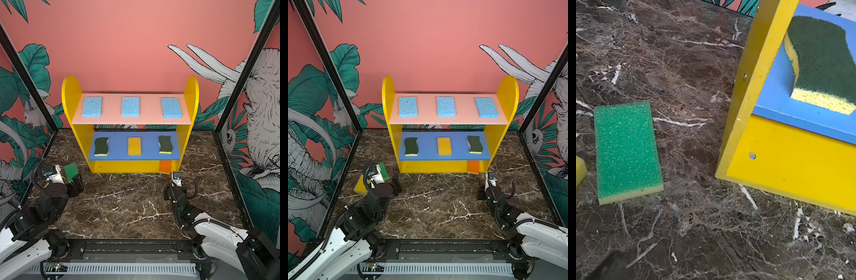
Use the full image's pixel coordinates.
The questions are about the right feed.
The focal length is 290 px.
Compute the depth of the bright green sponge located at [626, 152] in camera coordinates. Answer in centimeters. Depth: 34.1 centimeters.
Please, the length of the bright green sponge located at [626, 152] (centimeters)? Approximately 11.5 centimeters.
